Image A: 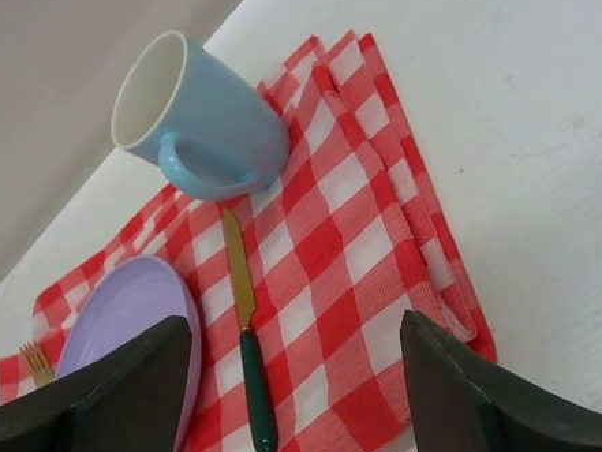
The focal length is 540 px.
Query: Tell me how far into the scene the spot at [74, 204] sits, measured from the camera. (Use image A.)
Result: around 25.8 inches
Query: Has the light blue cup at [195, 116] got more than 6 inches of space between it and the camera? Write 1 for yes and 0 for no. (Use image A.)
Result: 1
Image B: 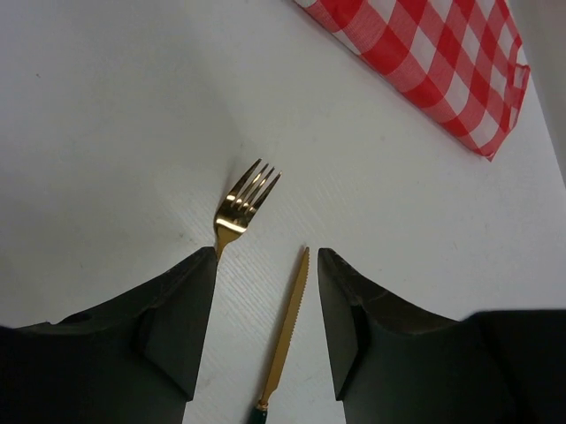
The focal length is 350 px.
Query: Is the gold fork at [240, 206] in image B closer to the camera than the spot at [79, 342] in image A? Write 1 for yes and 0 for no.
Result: 1
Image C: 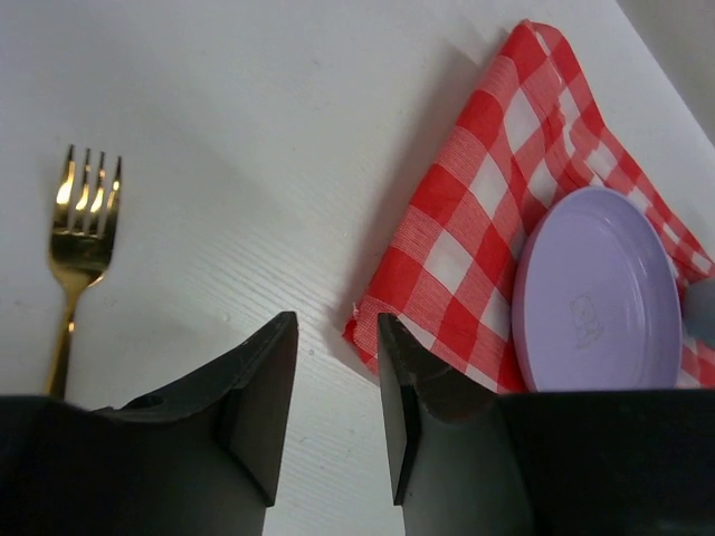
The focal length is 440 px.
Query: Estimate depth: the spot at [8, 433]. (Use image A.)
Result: around 2.8 inches
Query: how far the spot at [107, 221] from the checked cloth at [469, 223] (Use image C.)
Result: around 7.4 inches
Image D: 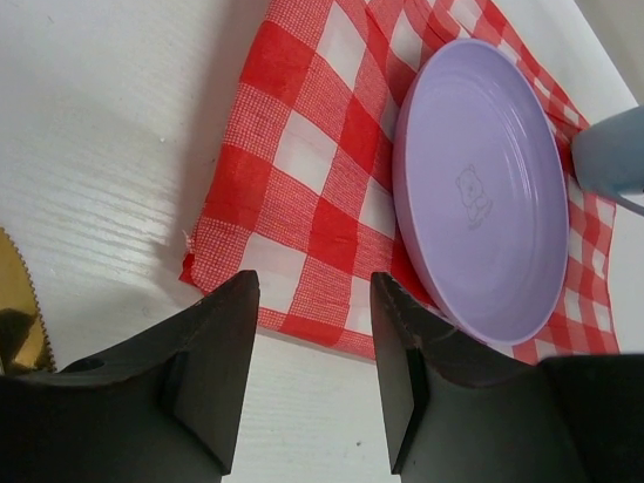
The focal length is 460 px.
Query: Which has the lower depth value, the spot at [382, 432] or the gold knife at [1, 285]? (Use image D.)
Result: the gold knife at [1, 285]
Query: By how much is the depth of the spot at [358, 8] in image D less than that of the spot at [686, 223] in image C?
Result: 9.1 inches
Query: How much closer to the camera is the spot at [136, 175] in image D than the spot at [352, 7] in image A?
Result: 8.7 inches
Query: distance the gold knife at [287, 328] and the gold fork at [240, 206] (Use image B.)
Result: around 3.8 inches
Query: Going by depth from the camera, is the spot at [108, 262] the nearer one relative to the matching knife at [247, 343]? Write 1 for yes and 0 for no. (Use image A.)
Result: 0
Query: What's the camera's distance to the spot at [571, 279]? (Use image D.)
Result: around 16.0 inches
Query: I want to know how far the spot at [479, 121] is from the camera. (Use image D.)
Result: around 12.7 inches
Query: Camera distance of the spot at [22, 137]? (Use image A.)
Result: around 24.3 inches
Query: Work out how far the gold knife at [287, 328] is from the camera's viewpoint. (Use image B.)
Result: around 9.8 inches
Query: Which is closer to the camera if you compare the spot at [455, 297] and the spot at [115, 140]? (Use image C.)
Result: the spot at [115, 140]
